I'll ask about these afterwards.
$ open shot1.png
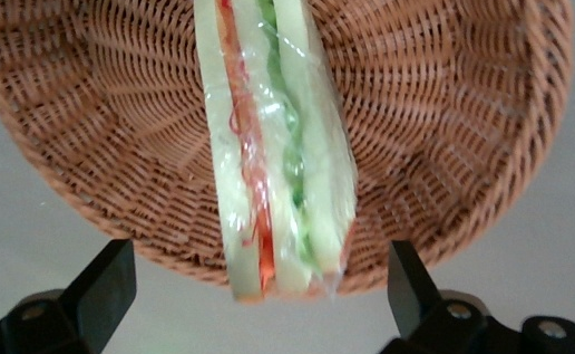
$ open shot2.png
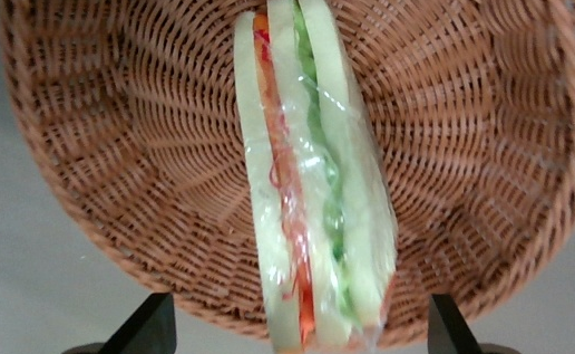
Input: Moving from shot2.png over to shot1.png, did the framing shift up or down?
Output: down
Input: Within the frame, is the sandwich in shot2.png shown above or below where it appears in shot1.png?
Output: below
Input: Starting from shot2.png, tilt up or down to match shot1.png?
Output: down
